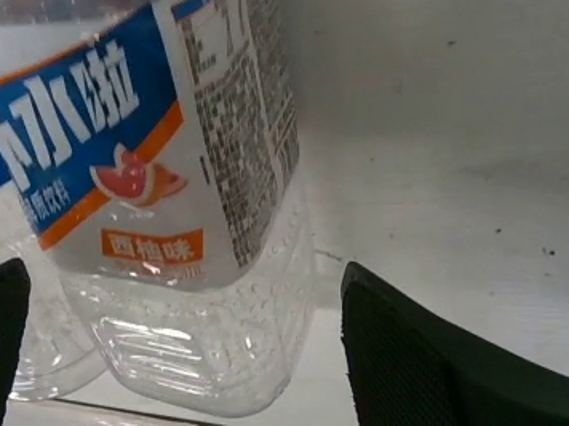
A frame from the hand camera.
Tell me how far into the scene the white-orange bottle seen at [130, 117] sits, measured from the camera. Give it in mm.
Answer:
From where the picture was taken, the white-orange bottle seen at [130, 117] is about 112 mm away.
Tell me how far into the scene point [152, 390] sits, measured from the camera. Give it in mm.
Answer:
From where the picture was taken, point [152, 390] is about 191 mm away.
Tell me how far into the scene the tabletop seen at [529, 53] sits, measured from the camera. Give it in mm.
Answer:
From where the picture was taken, the tabletop seen at [529, 53] is about 152 mm away.
Tell me how far into the scene point [392, 316] sits, measured from the camera. Give it in mm.
Answer:
From where the picture was taken, point [392, 316] is about 110 mm away.
